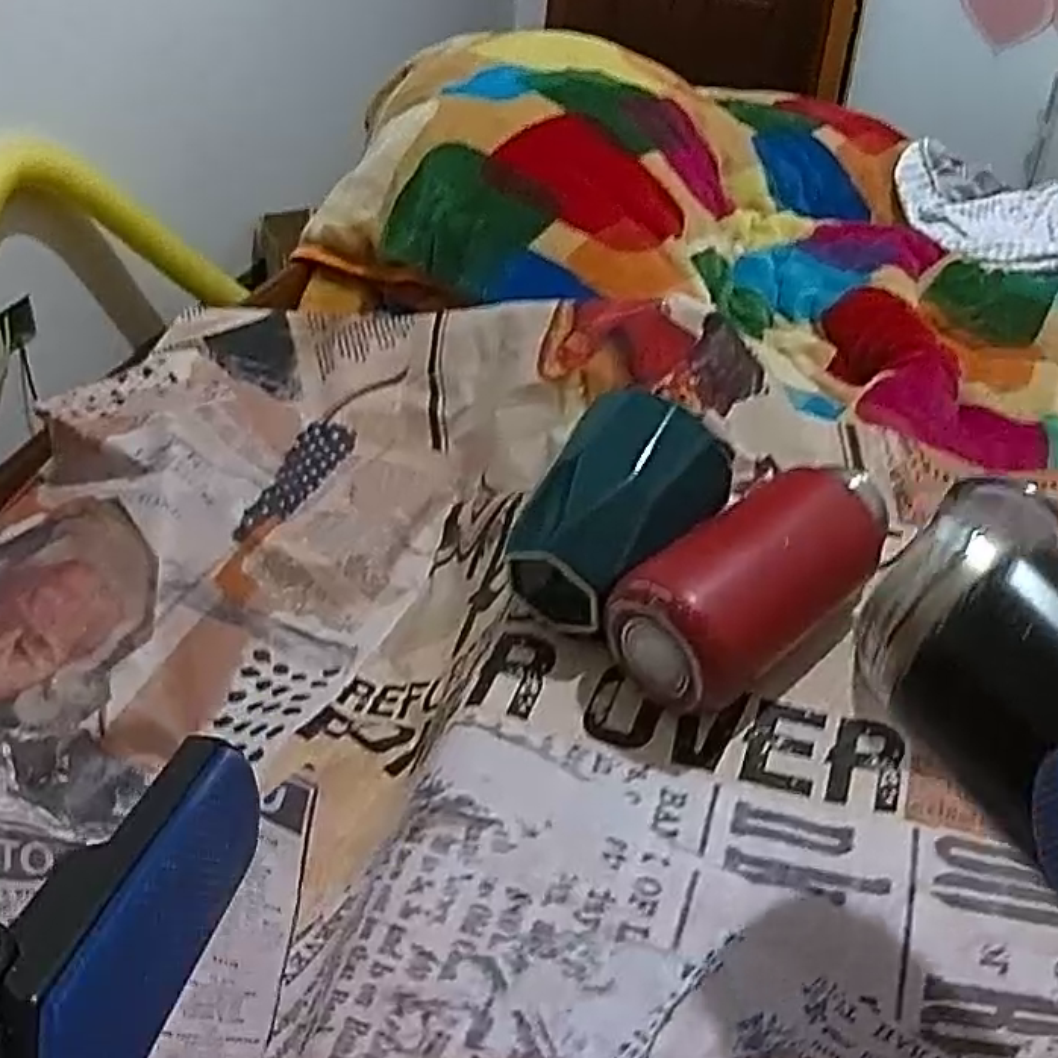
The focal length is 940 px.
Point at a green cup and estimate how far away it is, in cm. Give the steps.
Location: (616, 500)
Endpoints: (517, 595), (697, 415)
Size in the image = √((697 - 517)² + (595 - 415)²) = 255 px
Actual size ≈ 10.3 cm
Depth = focal length · actual size / size in the image = 940 · 10.3 / 255 = 38.0 cm
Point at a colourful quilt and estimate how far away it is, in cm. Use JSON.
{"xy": [722, 205], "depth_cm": 91.9}
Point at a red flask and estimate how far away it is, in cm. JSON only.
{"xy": [744, 576], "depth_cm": 33.6}
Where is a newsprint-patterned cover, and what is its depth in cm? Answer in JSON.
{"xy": [676, 872], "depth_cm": 29.4}
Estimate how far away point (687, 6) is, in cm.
258.4
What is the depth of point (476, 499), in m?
0.619
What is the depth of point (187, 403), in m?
0.562
